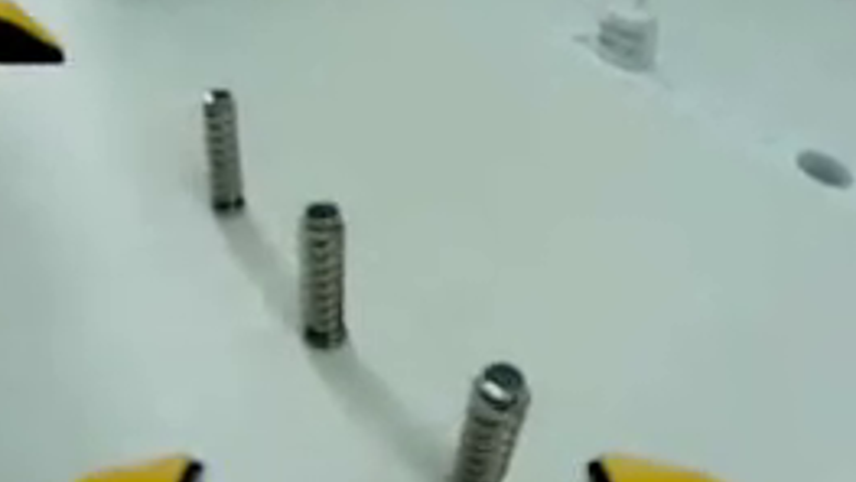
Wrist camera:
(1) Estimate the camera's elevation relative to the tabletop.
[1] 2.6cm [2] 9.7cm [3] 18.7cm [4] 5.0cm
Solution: 3
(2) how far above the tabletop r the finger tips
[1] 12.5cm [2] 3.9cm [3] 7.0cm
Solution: 3
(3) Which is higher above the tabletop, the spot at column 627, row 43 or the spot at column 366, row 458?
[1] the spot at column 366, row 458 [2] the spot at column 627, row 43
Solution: 2
